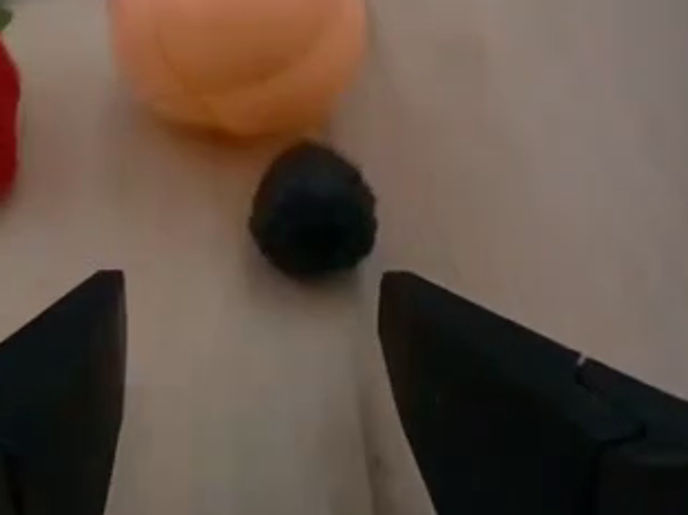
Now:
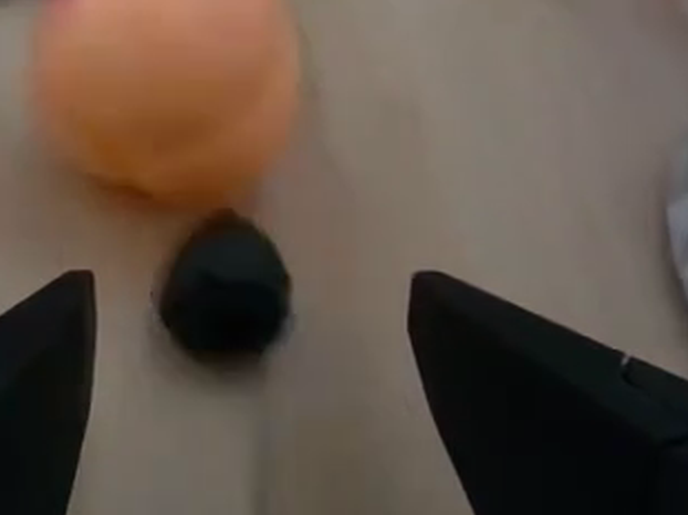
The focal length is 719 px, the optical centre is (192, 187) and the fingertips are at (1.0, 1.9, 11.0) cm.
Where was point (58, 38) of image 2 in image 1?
out of view
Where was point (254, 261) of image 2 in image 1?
[335, 187]
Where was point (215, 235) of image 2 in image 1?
[295, 165]
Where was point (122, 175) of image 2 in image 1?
[207, 119]
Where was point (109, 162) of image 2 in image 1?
[193, 108]
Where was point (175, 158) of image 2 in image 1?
[254, 98]
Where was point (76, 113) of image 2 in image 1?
[157, 66]
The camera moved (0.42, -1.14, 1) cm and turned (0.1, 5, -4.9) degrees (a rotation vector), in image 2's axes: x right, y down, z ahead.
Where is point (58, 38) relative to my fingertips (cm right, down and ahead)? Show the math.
Same point in image 1: out of view, so can't triangulate
Estimated depth ≈ 11.9 cm
Right of the camera = (x - centre x) × depth / focal length = (58 - 192) × 11.9 / 719 = -2.2 cm
Down from the camera = (y - centre y) × depth / focal length = (38 - 187) × 11.9 / 719 = -2.5 cm
Offset = (right, down, depth) - fingertips = (-2.2, -2.5, 11.9) - (1.0, 1.9, 11.0) = (-3.2, -4.4, 0.9) cm
Between the fingers? no
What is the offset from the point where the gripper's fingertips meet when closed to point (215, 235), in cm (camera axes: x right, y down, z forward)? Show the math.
Same point in image 1: (295, 165)
Lens distortion: small
Corrected for the turn = (295, 165) rotated by (-0.1, -5, 4.9) degrees = (233, 173)
Disparity in y = 173 - 235 = -62 px
Pixels from centre = 173 - 187 = -14 px
Depth = (focal length × move down - pixels from centre × move ahead) / disparity = (719 × (-1.14) - (-14) × 1) / (-62) = (-819.66 - (-14)) / (-62) = -805.66 / (-62) = 13.0 cm
Right of the camera = (x - centre x) × depth / focal length = (215 - 192) × 13.0 / 719 = 0.4 cm
Down from the camera = (y - centre y) × depth / focal length = (235 - 187) × 13.0 / 719 = 0.9 cm
Offset = (right, down, depth) - fingertips = (0.4, 0.9, 13.0) - (1.0, 1.9, 11.0) = (-0.6, -1.0, 2.0) cm
Between the fingers? no
